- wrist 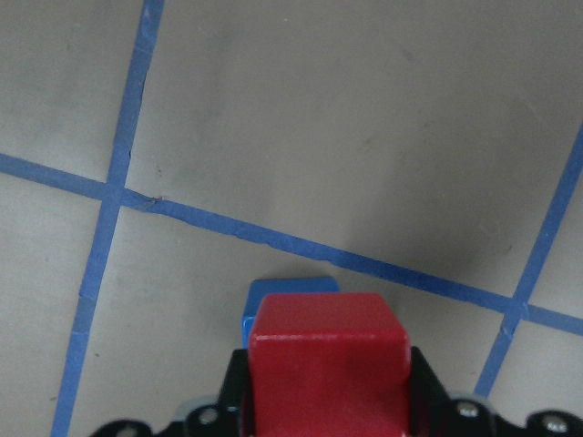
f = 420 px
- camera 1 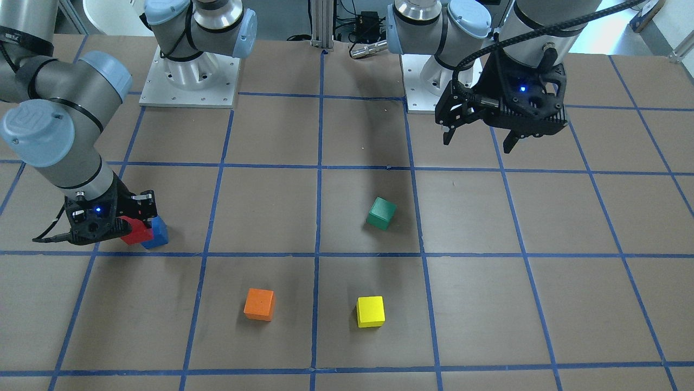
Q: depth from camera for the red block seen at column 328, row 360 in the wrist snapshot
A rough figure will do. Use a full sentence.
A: The camera is separated from the red block seen at column 328, row 360 in the wrist snapshot by 0.13m.
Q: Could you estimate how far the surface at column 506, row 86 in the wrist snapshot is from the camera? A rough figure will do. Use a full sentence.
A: The depth of the surface at column 506, row 86 in the wrist snapshot is 0.22m.
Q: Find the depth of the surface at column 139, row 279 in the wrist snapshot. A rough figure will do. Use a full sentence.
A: Along the camera's viewing axis, the surface at column 139, row 279 in the wrist snapshot is 0.24m out.
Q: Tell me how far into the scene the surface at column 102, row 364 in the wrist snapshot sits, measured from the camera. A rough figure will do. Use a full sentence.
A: The distance between the lens and the surface at column 102, row 364 in the wrist snapshot is 0.25m.
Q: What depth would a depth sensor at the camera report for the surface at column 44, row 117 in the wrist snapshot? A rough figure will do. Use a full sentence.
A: The camera is separated from the surface at column 44, row 117 in the wrist snapshot by 0.22m.
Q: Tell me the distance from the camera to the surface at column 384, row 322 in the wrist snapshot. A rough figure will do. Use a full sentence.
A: The scene depth at the surface at column 384, row 322 in the wrist snapshot is 0.14m.
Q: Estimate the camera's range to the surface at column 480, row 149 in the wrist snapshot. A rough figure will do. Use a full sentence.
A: The photo places the surface at column 480, row 149 in the wrist snapshot at a depth of 0.23m.
